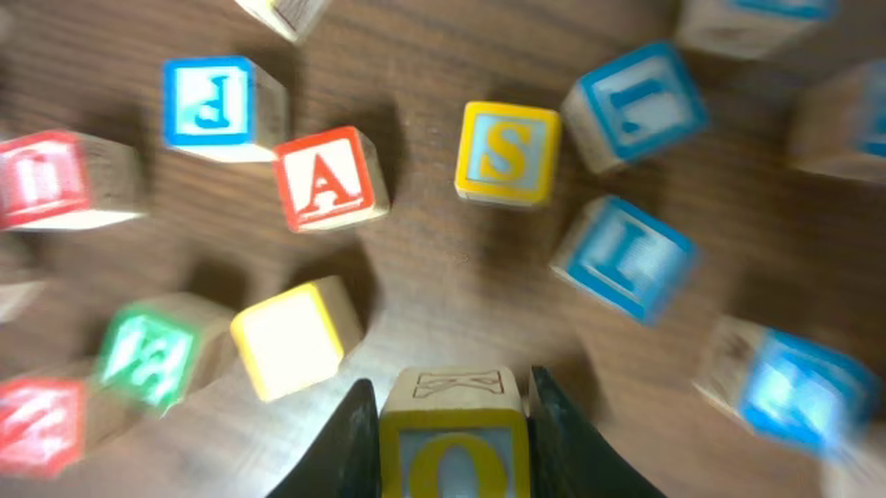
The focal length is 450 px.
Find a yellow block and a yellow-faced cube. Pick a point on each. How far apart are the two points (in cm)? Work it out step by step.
Yellow block: at (453, 407), depth ≈ 7.9 cm
Yellow-faced cube: at (508, 147), depth ≈ 14.7 cm
Difference across the image ≈ 6.4 cm
Depth difference = 14.7 − 7.9 = 6.8 cm
Distance = √(difference across the image² + depth difference²) = √(6.4² + 6.8²) = 9.3 cm
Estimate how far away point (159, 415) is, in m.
0.190
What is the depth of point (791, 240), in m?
0.168
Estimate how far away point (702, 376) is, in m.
0.169
